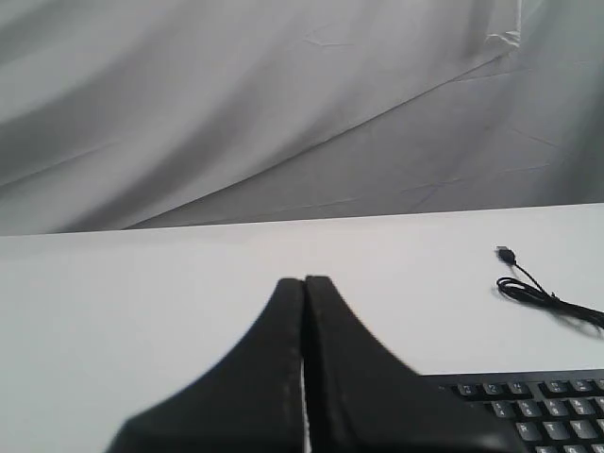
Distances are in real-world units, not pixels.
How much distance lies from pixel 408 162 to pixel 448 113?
0.308 feet

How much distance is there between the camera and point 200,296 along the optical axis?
39.8 centimetres

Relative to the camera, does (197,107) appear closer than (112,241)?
No

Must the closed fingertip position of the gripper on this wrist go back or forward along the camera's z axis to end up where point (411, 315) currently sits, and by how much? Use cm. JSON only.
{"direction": "forward", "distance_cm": 21.6}

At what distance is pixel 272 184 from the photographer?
0.749m

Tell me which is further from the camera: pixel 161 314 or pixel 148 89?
pixel 148 89

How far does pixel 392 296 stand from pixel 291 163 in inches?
16.03

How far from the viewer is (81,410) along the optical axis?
0.304 meters

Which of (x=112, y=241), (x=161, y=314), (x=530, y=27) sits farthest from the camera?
(x=530, y=27)

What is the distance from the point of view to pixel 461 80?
2.218ft

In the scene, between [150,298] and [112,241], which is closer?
[150,298]

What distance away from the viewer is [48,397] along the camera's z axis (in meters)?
0.317

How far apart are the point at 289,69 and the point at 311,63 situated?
0.033m

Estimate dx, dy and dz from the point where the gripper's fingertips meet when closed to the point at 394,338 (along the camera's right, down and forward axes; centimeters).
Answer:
(6.2, 5.8, 19.6)

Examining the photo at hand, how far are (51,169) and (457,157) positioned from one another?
63.7cm

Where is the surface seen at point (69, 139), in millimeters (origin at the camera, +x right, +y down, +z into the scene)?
(-353, -101, 716)

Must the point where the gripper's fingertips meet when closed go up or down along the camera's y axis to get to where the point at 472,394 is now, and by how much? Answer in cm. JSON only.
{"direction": "down", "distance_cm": 6.4}

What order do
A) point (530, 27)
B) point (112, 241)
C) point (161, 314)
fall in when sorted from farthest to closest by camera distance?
point (530, 27) > point (112, 241) > point (161, 314)

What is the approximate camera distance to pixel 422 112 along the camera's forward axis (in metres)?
0.697

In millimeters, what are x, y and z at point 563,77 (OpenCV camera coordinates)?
(378, -183, 674)

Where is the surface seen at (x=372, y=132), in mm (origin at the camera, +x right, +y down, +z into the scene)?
(110, -111, 709)

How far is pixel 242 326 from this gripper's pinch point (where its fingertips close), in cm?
25.2

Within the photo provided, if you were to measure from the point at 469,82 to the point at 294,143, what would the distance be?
0.269m

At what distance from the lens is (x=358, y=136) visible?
712mm

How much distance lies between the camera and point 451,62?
0.665 m

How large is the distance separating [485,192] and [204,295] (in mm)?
536

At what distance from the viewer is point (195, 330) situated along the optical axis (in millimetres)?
361
